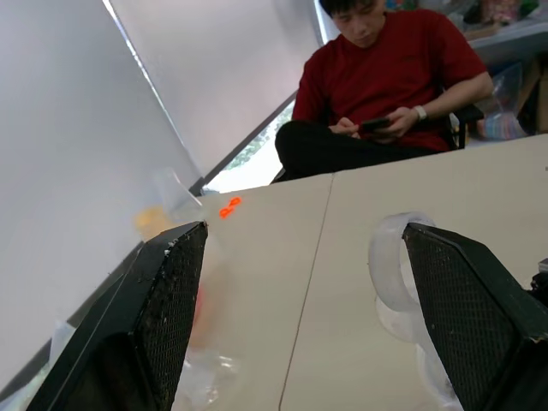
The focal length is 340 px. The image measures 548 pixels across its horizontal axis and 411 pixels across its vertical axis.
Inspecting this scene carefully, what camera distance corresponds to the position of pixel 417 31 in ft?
3.322

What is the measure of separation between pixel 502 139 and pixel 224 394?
1.492 meters

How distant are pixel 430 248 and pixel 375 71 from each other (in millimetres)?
1115

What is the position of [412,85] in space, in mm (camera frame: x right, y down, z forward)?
(430, -376, 1030)

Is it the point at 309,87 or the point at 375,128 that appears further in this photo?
the point at 309,87

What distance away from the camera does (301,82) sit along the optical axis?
1224mm

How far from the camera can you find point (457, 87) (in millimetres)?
991

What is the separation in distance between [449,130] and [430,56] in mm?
237

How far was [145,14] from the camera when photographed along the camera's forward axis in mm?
951

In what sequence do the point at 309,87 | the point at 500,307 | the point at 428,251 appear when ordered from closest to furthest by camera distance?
the point at 500,307
the point at 428,251
the point at 309,87

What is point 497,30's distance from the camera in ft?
4.278

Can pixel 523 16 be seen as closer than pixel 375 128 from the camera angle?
No

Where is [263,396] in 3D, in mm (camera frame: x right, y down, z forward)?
(-10, 200, 351)

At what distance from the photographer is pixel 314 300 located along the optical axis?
0.436 m

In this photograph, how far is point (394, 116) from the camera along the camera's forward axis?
0.941 m

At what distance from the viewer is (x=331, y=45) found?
3.758 feet

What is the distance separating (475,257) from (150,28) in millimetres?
1109
